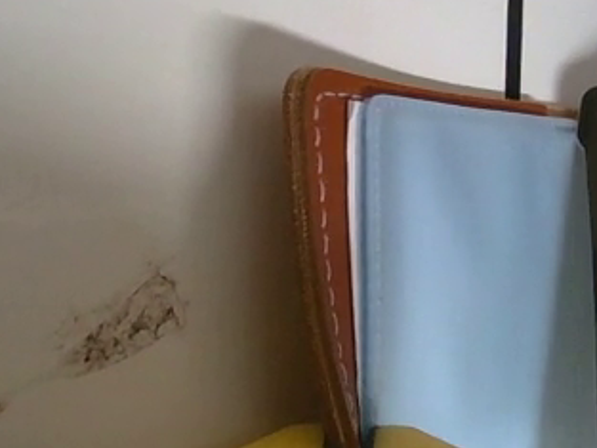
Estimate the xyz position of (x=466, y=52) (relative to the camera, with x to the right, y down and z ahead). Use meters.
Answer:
(0.026, -0.027, 0.114)

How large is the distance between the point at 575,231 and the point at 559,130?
0.017m

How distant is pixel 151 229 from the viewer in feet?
0.283

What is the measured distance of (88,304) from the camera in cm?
8.2

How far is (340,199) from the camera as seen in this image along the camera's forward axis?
90 mm

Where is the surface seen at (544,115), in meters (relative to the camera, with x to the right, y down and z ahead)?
(0.041, -0.018, 0.122)

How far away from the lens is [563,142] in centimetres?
12.1

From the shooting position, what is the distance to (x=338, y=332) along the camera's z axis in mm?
90

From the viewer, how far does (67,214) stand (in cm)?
8.0

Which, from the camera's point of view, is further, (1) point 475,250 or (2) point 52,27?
(1) point 475,250

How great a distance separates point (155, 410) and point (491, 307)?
0.050 meters

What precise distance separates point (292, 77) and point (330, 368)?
0.116 feet

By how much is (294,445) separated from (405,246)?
0.095 ft

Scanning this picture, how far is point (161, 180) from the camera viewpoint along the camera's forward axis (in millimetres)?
86

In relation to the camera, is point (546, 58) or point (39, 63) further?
point (546, 58)

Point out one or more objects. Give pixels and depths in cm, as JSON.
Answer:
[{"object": "pale blue-white panel", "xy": [458, 300], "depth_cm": 10.5}]

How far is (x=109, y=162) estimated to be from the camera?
0.271 ft

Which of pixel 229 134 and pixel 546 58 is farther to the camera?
pixel 546 58
